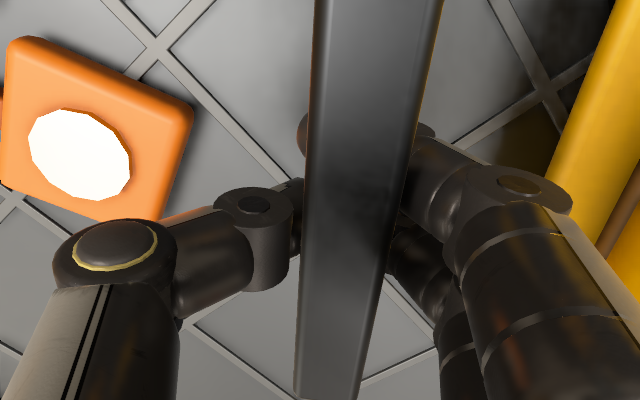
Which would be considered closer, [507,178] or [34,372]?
[34,372]

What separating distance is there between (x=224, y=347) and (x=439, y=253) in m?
0.249

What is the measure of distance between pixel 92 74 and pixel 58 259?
0.432 ft

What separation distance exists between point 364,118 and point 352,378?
9.1 cm

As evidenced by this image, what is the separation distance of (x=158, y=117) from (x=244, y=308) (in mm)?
159

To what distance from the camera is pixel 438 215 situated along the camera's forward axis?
98mm

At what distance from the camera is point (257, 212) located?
4.82 inches

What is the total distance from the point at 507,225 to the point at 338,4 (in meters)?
0.052

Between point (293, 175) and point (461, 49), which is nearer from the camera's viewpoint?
point (461, 49)

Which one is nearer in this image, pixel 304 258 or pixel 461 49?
pixel 304 258

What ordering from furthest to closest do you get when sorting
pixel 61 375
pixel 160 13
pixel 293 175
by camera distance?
1. pixel 293 175
2. pixel 160 13
3. pixel 61 375

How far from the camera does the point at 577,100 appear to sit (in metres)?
0.168

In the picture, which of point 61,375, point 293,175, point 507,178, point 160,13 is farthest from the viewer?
point 293,175

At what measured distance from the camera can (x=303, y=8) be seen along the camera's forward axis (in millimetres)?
190

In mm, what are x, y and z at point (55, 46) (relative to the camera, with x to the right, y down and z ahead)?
(-130, -76, 193)

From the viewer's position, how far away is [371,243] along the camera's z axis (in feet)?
0.326

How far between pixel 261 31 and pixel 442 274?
0.149 m

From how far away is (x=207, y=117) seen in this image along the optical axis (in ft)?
0.721

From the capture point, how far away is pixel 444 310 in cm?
11.0

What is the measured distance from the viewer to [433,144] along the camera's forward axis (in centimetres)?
10.8

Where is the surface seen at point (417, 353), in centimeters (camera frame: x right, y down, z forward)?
(7.8, 12.3, 31.5)

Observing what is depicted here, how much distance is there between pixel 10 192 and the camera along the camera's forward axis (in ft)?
0.805

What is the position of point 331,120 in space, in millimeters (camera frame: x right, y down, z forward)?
(2, -17, 83)
